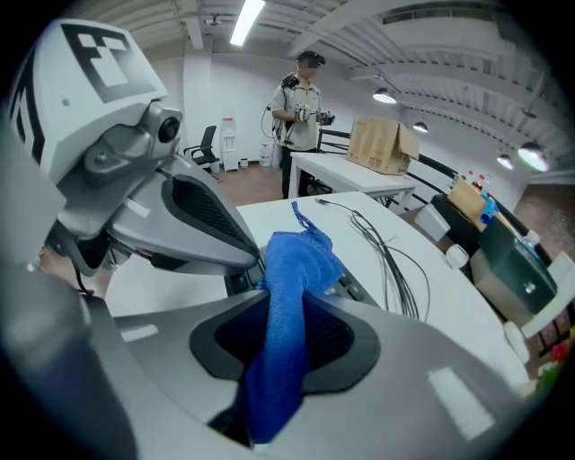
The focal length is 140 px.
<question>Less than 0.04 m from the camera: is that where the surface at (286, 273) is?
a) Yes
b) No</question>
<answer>b</answer>
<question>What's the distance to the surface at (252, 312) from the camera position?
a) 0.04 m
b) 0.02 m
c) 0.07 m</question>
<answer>c</answer>
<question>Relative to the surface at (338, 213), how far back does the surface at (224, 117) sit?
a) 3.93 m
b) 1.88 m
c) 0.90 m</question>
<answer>b</answer>
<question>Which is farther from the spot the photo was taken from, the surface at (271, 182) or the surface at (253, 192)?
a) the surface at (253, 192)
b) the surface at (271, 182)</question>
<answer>b</answer>
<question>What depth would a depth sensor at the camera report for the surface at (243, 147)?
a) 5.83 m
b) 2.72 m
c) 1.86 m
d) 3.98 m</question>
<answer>b</answer>
